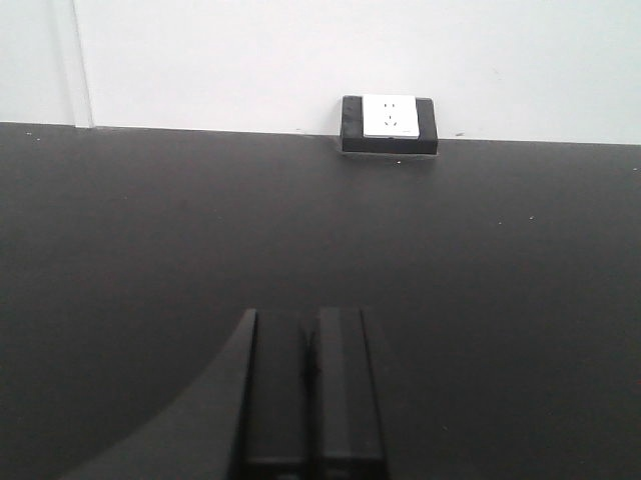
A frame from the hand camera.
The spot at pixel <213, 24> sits 0.768 m from the camera.
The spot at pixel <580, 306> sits 0.426 m from the camera.
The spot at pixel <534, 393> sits 0.335 m from the camera.
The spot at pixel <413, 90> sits 0.810 m from the camera.
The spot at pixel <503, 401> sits 0.328 m from the camera.
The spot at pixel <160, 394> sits 0.324 m from the camera.
